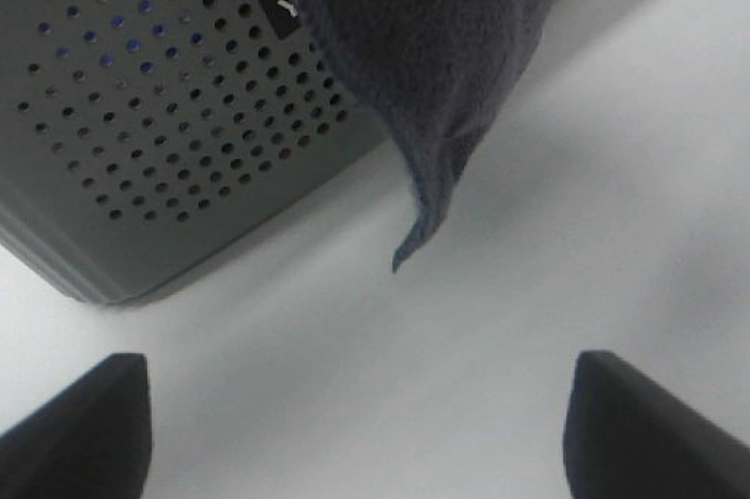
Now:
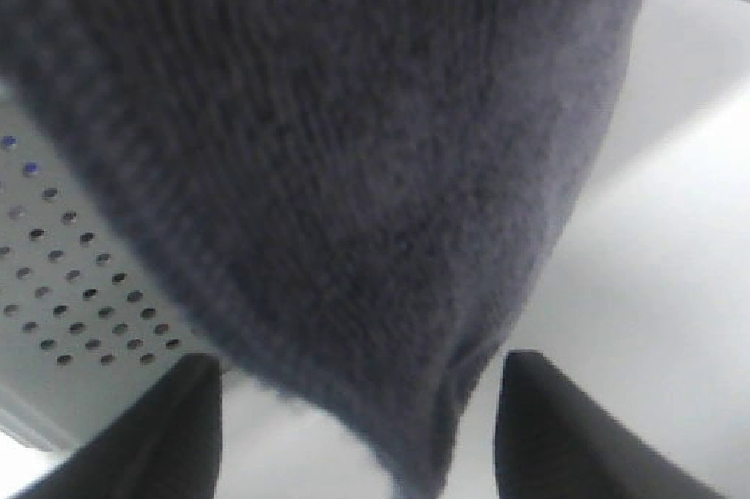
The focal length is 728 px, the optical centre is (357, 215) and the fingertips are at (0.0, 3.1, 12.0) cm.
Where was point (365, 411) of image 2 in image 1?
[398, 120]
